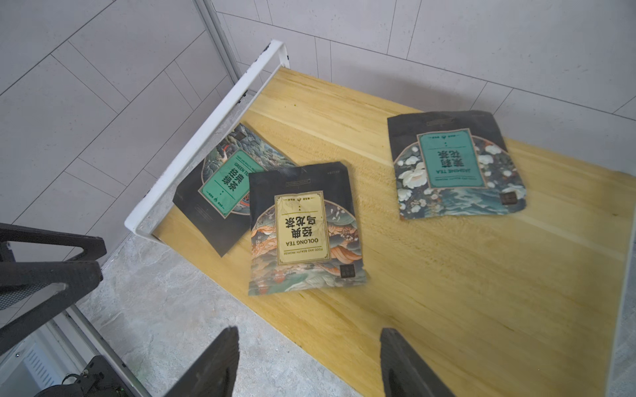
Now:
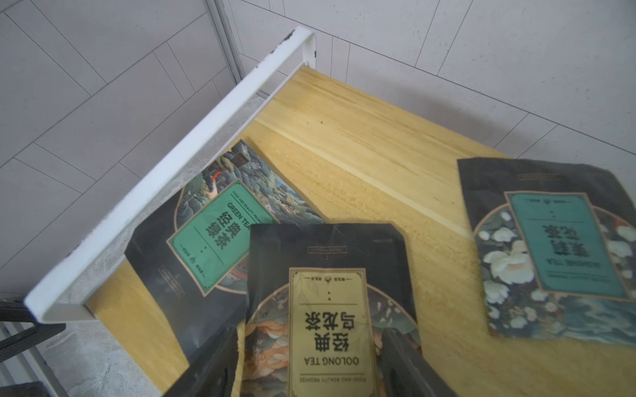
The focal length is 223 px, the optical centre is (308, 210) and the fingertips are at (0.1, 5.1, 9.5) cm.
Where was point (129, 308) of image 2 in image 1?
[179, 232]
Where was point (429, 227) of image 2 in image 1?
[366, 163]
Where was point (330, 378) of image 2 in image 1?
[301, 250]
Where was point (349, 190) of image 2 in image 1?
[314, 147]
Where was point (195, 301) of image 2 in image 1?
[219, 222]
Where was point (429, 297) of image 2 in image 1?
[364, 203]
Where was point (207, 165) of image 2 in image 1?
[219, 143]
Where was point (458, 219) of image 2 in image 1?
[385, 156]
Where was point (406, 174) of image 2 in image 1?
[352, 132]
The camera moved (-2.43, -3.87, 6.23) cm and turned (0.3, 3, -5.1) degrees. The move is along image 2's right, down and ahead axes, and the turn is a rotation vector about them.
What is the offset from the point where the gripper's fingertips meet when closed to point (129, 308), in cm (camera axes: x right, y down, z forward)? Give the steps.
Match in image 1: (179, 232)
Lens distortion: small
With the camera's turn undone = (179, 232) rotated by (-0.3, -3, 5.1) degrees = (161, 221)
Disparity in y = 221 - 308 = -87 px
Pixels from centre = 221 - 210 = 11 px
Depth = (focal length × move down - pixels from centre × move ahead) / disparity = (223 × (-3.87) - 11 × 6.23) / (-87) = (-863.01 - 68.53) / (-87) = -931.54 / (-87) = 10.7 cm
Right of the camera ≈ -8.6 cm
Down from the camera ≈ 4.4 cm
From the fingertips = (right, down, depth) - fingertips = (-8.6, 4.4, 10.7) - (0.1, 5.1, 9.5) = (-8.7, -0.7, 1.2) cm
Between the fingers? no
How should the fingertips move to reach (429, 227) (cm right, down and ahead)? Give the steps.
Match in image 1: (366, 163)
Lens distortion: small
With the camera's turn undone = (366, 163) rotated by (-0.3, -3, 5.1) degrees = (357, 170)
Disparity in x = 357 - 429 = -72 px
Pixels from centre = 357 - 308 = 49 px
Depth = (focal length × move right - pixels from centre × move ahead) / disparity = (223 × (-2.43) - 49 × 6.23) / (-72) = (-541.89 - 305.27) / (-72) = -847.16 / (-72) = 11.8 cm
Right of the camera = (x - centre x) × depth / focal length = (429 - 308) × 11.8 / 223 = 6.4 cm
Down from the camera = (y - centre y) × depth / focal length = (227 - 210) × 11.8 / 223 = 0.9 cm
From the fingertips = (right, down, depth) - fingertips = (6.4, 0.9, 11.8) - (0.1, 5.1, 9.5) = (6.3, -4.2, 2.3) cm
Between the fingers? no
